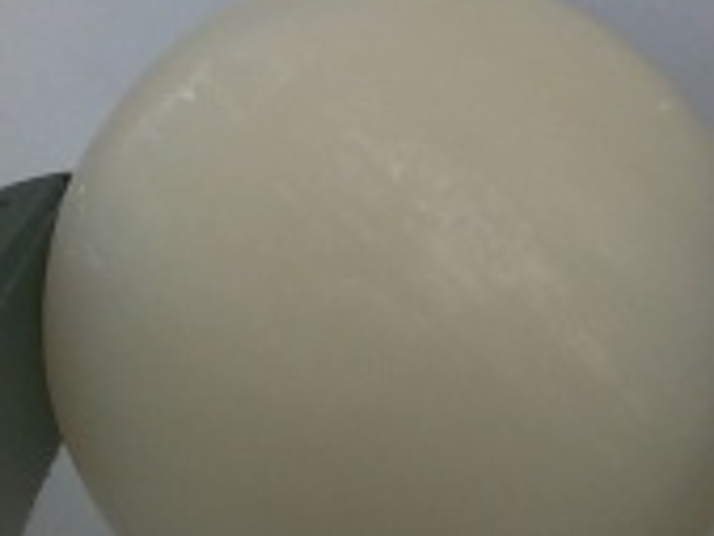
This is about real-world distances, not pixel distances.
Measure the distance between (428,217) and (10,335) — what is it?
36 mm

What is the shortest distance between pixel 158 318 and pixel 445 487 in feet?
0.084

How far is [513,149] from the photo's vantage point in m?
0.073

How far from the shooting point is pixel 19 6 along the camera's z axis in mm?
161

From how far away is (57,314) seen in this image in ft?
0.262

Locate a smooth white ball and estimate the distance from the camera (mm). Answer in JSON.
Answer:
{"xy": [399, 314], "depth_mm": 70}

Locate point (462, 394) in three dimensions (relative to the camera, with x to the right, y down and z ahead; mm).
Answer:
(8, 9, 71)

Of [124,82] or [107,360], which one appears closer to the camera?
[107,360]

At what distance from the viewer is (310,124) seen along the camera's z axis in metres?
0.072

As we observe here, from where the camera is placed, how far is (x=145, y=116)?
0.076 metres

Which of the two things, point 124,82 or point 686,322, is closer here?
point 686,322

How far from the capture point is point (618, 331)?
0.073 m

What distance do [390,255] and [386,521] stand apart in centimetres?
2.0

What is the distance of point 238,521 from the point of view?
0.245 ft

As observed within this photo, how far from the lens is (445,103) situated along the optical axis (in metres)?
0.073

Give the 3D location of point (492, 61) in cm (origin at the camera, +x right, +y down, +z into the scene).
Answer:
(1.1, -1.7, 7.5)
